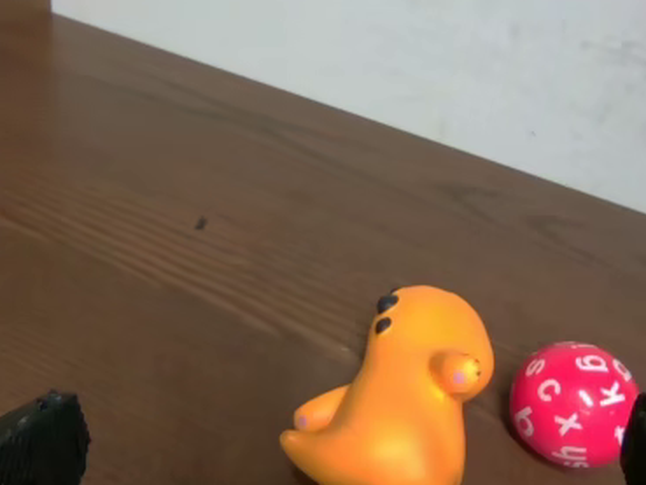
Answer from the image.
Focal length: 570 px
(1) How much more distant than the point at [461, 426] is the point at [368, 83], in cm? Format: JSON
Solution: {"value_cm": 35.1}
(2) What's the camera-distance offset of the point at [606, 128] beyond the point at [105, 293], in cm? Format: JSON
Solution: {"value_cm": 20.1}
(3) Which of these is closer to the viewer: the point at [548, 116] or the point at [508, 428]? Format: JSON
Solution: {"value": "point at [508, 428]"}
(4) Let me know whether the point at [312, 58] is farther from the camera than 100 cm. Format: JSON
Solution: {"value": false}
